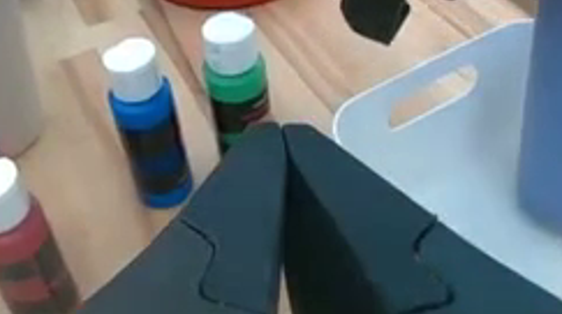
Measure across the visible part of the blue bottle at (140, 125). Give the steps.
Real size ≈ 3.1 cm
Edge pixels: (118, 131), (177, 116)
Size in the image = sqrt((177 - 118)^2 + (131 - 116)^2) = 61 px
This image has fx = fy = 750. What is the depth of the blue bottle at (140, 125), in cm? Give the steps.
Distance from the camera = focal length * real size / size in the image = 750 * 3.1 / 61 = 38.1 cm
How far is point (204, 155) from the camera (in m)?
0.452
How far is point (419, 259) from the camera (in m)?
0.067
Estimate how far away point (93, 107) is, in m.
0.504
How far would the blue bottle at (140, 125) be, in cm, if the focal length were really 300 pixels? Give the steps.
Distance from the camera = focal length * real size / size in the image = 300 * 3.1 / 61 = 15.2 cm
